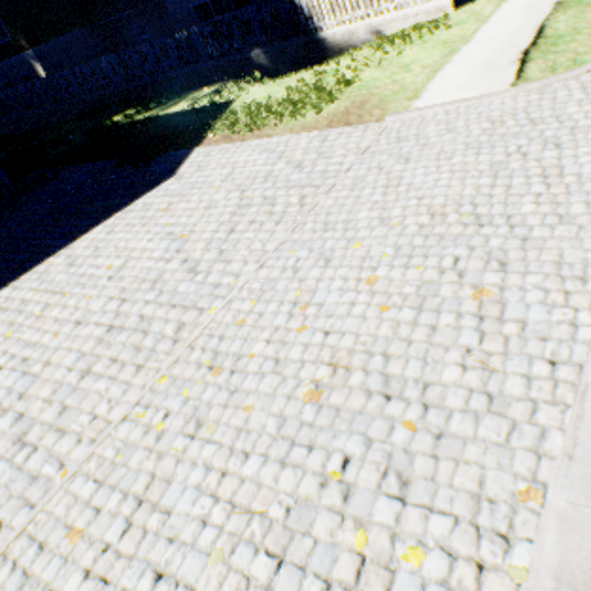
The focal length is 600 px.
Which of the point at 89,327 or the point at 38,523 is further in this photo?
the point at 89,327

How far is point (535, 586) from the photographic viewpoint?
316 centimetres

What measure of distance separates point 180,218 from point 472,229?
434cm

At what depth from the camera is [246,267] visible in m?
6.60

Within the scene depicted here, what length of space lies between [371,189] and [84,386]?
12.3 feet

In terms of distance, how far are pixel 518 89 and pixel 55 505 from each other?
699cm

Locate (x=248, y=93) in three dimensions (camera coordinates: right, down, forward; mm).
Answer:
(-1103, -4728, 13452)

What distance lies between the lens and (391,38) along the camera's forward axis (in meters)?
12.6

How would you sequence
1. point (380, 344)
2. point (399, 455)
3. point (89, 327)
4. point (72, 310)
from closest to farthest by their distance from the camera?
point (399, 455) < point (380, 344) < point (89, 327) < point (72, 310)

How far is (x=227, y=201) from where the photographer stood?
27.4ft

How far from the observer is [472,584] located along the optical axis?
324cm

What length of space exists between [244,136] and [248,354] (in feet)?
21.1

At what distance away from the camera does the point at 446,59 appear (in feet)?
32.5

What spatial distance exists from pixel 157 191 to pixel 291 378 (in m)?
5.95

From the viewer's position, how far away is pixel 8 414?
583cm

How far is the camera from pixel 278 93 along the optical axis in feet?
41.0

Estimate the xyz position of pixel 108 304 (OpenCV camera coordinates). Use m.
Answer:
(-2.19, 0.08, 6.99)

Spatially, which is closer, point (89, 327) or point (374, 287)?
point (374, 287)

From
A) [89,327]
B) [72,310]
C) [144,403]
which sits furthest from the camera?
[72,310]

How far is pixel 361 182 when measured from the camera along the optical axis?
731 centimetres

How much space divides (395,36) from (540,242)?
354 inches

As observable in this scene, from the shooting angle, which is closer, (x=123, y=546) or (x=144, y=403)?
(x=123, y=546)

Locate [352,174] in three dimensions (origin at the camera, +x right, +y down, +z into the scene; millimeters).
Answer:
(704, -1563, 7618)
